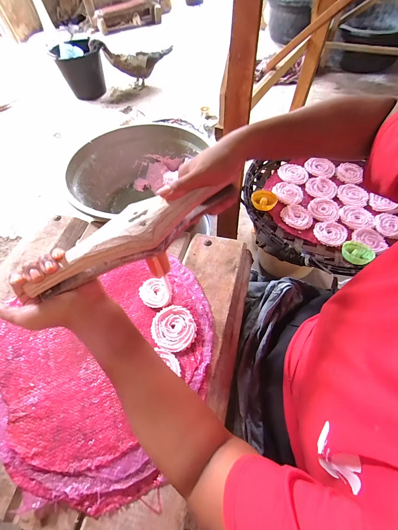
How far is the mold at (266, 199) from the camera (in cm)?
60.2
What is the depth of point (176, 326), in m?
0.420
